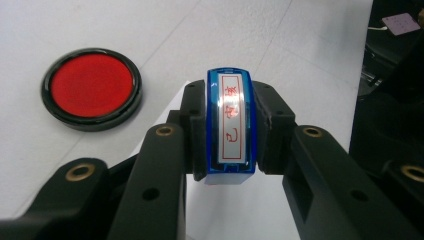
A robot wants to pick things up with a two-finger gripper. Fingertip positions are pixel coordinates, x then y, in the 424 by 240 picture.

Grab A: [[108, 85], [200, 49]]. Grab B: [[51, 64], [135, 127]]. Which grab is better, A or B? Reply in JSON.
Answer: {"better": "B", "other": "finger_hits_object"}

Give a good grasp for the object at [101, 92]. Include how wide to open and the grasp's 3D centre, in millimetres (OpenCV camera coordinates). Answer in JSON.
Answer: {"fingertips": [[33, 114], [150, 71]], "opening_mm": 90, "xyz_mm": [-91, -23, 170]}

